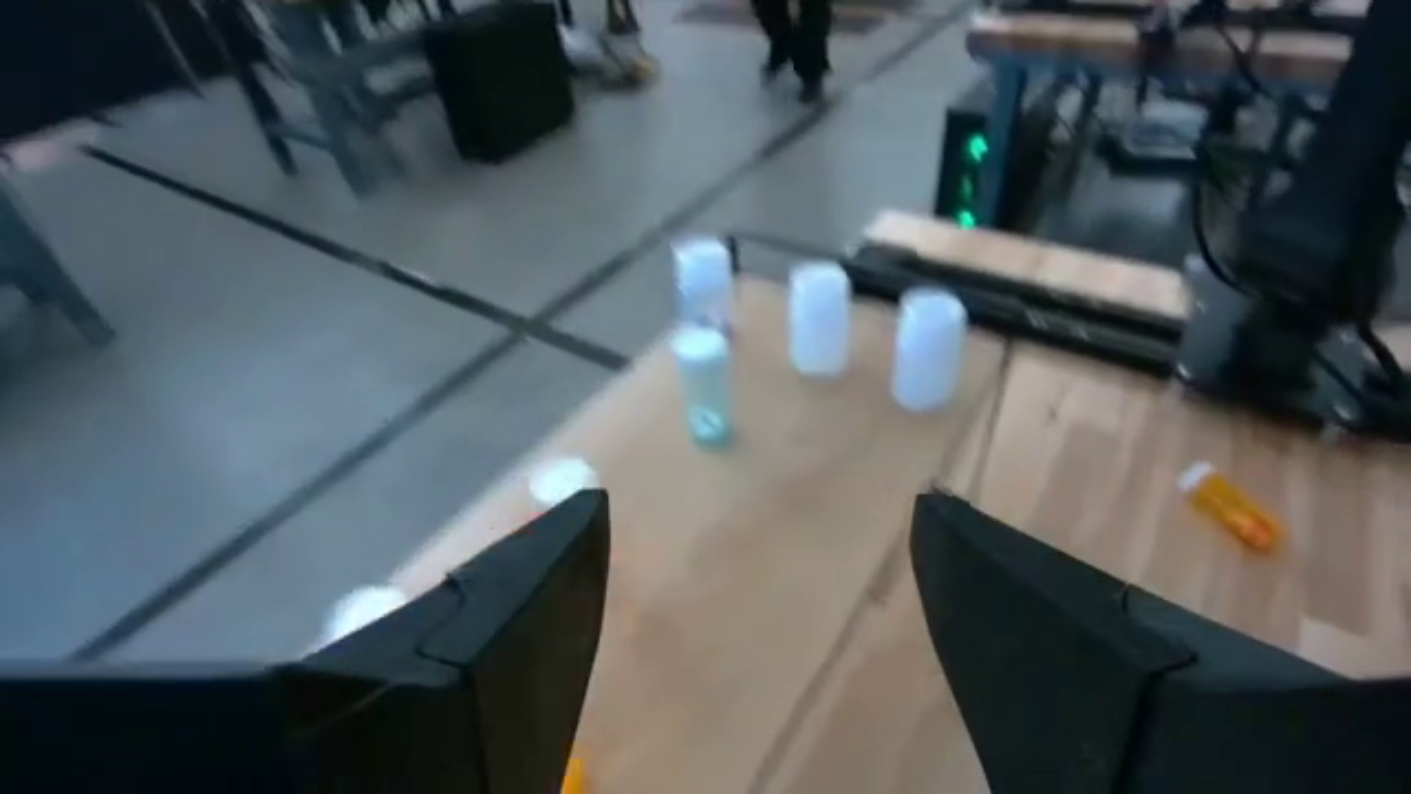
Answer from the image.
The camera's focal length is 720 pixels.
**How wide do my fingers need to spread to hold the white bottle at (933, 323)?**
A grasp on the white bottle at (933, 323) requires a jaw opening of about 3.7 cm.

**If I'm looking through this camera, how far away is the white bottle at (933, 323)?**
Looking through the camera, the white bottle at (933, 323) is about 37.1 cm away.

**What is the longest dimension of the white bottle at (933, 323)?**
Based on the photo, the length of the white bottle at (933, 323) is estimated at 7.0 cm.

